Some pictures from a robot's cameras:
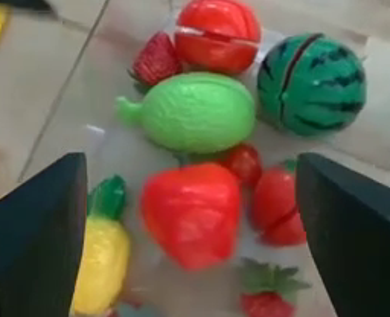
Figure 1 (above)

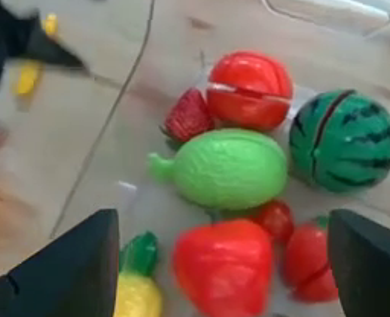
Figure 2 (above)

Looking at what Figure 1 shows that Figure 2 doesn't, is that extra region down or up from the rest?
Down.
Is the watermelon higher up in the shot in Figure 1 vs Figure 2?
Yes.
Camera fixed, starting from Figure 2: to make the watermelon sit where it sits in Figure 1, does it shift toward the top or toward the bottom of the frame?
Toward the top.
